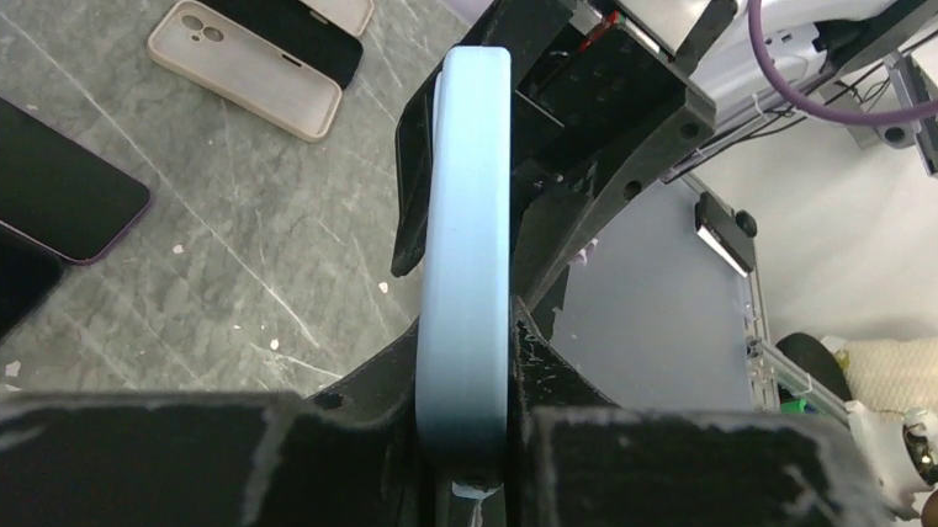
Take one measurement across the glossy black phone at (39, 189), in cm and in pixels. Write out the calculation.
Real size ≈ 6.9 cm
Opposite edges: (14, 231), (69, 140)
Size in pixels = sqrt((69 - 14)^2 + (231 - 140)^2) = 106 px
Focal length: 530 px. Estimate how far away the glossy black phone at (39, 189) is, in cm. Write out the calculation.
Depth = focal length * real size / size in pixels = 530 * 6.9 / 106 = 34.5 cm
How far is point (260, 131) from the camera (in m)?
0.456
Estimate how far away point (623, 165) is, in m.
0.219
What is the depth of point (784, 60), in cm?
45.2
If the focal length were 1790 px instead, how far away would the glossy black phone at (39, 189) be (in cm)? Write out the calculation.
Depth = focal length * real size / size in pixels = 1790 * 6.9 / 106 = 116.5 cm
